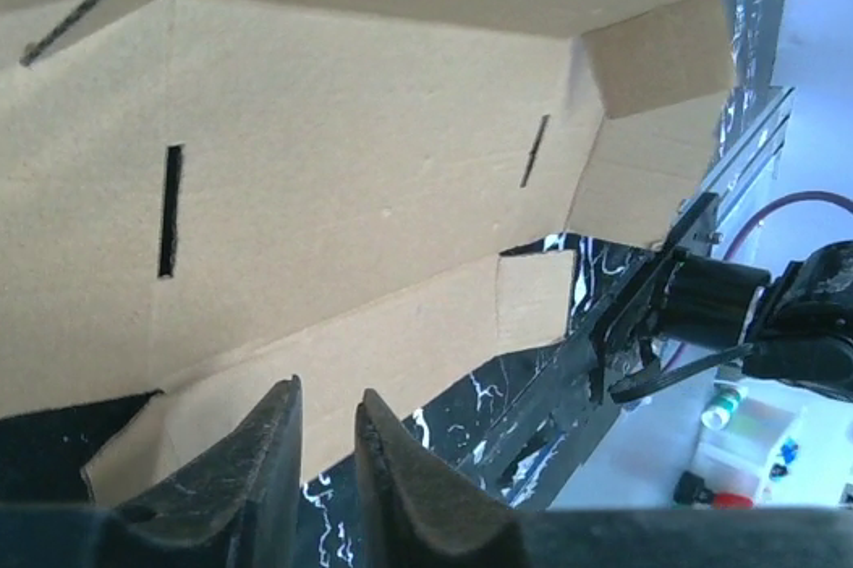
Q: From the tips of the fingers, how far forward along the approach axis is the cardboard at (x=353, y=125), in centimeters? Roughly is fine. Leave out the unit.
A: 8
